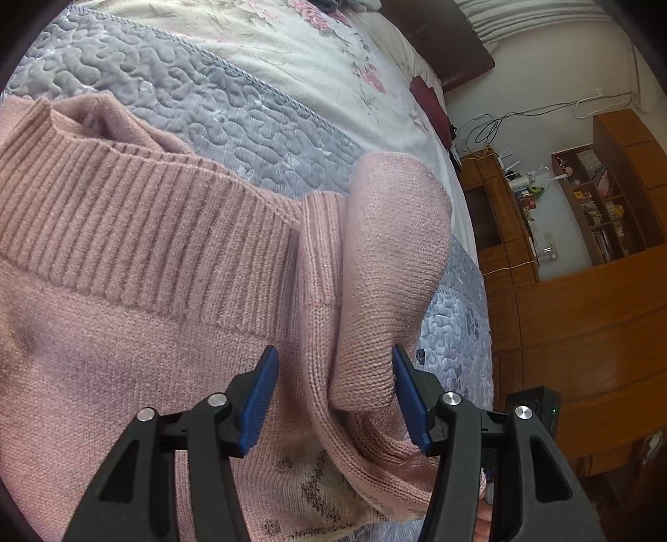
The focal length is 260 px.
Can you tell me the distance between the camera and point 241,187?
126 millimetres

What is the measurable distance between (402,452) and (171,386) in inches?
4.60

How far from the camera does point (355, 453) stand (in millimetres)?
102

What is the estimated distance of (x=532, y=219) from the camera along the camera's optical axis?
180.2 centimetres

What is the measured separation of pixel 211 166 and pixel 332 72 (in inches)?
15.35

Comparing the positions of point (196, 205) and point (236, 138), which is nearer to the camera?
point (196, 205)

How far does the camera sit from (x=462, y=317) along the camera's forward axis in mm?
407

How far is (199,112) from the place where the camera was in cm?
16.7

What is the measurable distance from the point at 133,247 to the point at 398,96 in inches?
29.74

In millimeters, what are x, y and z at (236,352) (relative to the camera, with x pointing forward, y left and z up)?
(118, 48, -34)

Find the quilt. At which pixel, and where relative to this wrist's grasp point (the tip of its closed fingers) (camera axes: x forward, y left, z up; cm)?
(234, 104), offset (6.6, 9.9, 21.4)

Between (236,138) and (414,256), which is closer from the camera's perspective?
(414,256)

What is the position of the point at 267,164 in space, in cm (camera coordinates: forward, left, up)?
(21.3, 6.0, 11.0)

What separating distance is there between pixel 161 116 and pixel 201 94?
5.3 cm

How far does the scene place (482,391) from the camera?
1.600ft

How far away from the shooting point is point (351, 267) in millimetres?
124

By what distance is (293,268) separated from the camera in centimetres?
14.9

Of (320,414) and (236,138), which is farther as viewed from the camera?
(236,138)
